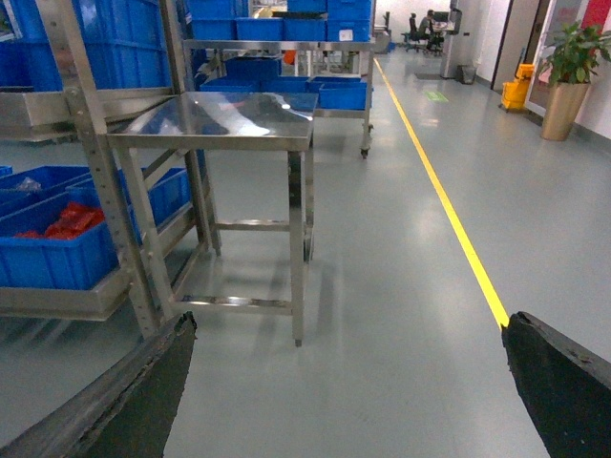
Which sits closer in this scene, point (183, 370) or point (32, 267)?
point (183, 370)

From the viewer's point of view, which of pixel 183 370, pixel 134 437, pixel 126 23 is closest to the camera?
pixel 134 437

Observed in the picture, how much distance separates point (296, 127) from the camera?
3.546 feet

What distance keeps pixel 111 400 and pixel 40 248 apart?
1.25 m

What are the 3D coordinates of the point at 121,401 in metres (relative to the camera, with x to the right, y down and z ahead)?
(-0.034, 0.029, 0.068)

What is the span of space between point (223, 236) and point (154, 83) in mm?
887

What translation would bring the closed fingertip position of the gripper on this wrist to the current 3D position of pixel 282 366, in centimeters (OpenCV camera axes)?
(-11.4, 42.8, 123.8)

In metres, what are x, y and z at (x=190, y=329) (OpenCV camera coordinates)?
(-0.031, 0.023, 0.097)

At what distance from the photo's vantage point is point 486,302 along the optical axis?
1.64 m

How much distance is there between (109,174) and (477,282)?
1.54m

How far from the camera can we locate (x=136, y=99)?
121.4 centimetres

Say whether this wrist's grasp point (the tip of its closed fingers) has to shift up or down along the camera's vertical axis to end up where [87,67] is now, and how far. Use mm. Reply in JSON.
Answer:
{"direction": "up", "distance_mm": 442}

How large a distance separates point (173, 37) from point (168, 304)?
99.6cm

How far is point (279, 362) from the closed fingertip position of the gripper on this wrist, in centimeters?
132.8

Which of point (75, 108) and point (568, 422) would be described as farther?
point (75, 108)

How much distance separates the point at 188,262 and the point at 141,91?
753 millimetres

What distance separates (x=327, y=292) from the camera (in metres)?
1.70

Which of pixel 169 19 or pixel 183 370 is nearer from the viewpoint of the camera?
pixel 183 370

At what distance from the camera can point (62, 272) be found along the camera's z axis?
1112 millimetres

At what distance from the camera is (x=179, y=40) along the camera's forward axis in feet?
4.79

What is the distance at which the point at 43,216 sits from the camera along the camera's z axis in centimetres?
138.7

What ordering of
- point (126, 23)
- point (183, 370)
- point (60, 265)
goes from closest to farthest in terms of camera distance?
point (183, 370) → point (60, 265) → point (126, 23)

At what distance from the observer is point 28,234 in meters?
1.26

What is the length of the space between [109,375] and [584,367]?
0.317 feet

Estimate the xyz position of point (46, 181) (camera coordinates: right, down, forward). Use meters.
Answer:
(-1.342, -0.286, 1.928)

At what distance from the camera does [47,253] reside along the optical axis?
42.72 inches

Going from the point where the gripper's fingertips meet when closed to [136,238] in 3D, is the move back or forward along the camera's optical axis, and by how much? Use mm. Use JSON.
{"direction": "forward", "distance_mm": 1105}
